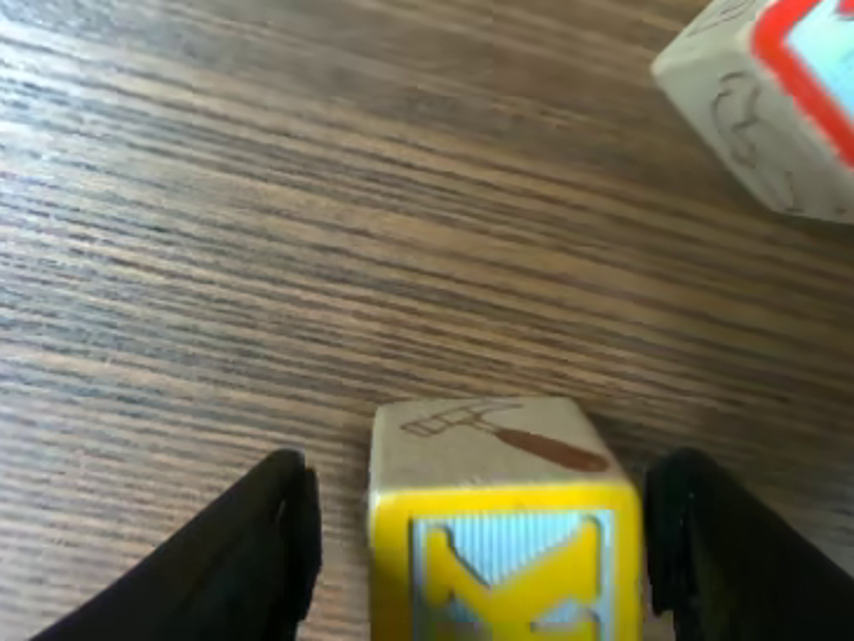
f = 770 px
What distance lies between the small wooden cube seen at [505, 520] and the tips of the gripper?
0.015 meters
